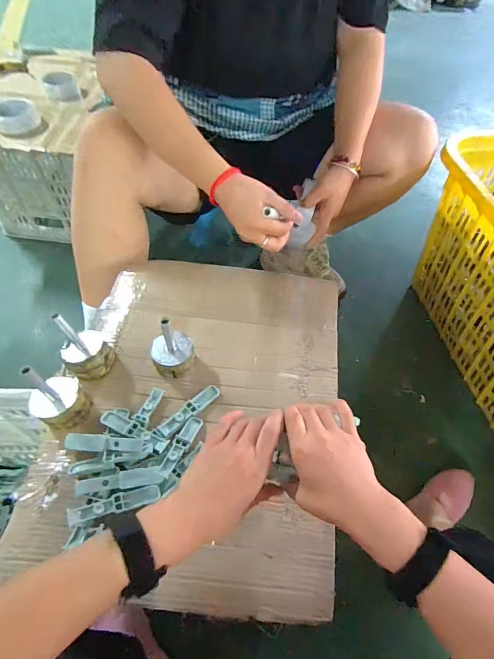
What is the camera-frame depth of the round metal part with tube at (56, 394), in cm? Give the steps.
Opposite edges: (28, 403), (91, 403)
Actual size parallel to the image plane: about 8.5 cm
Size in pixels = 91 - 28 = 63 px
Focal length: about 380 px
Distance from the camera = focal length * actual size / size in pixels = 380 * 8.5 / 63 = 51.3 cm
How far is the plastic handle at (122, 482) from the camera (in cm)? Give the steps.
Opposite edges: (74, 489), (170, 472)
Actual size parallel to the image plane: about 11.9 cm
Size in pixels = sqrt((170 - 74)^2 + (489 - 472)^2) = 97 px
Distance from the camera = focal length * actual size / size in pixels = 380 * 11.9 / 97 = 46.6 cm
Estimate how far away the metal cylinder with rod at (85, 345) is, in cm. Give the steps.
Opposite edges: (53, 322), (113, 349)
Actual size parallel to the image plane: about 9.4 cm
Size in pixels = sqrt((113 - 53)^2 + (349 - 322)^2) = 66 px
Distance from the camera = focal length * actual size / size in pixels = 380 * 9.4 / 66 = 54.1 cm
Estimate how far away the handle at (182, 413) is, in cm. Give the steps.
Opposite edges: (157, 438), (217, 388)
Actual size parallel to the image plane: about 11.2 cm
Size in pixels = sqrt((217 - 157)^2 + (438 - 388)^2) = 78 px
Distance from the camera = focal length * actual size / size in pixels = 380 * 11.2 / 78 = 54.6 cm
